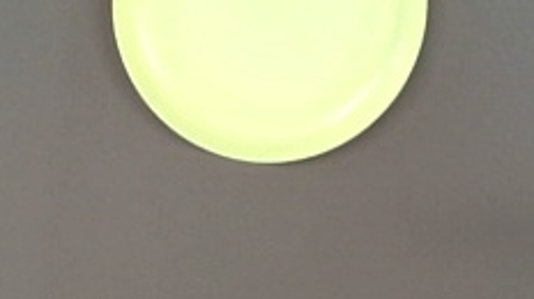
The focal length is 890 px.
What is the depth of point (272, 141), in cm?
56.2
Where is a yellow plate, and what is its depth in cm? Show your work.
Pixel: (270, 3)
Edges: (111, 1), (426, 1)
Span in the image = 426 - 111 = 315 px
Real span ≈ 18.8 cm
Distance = focal length × real span / span in the image = 890 × 18.8 / 315 = 53.1 cm
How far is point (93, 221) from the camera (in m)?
0.588
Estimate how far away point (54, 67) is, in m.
0.557
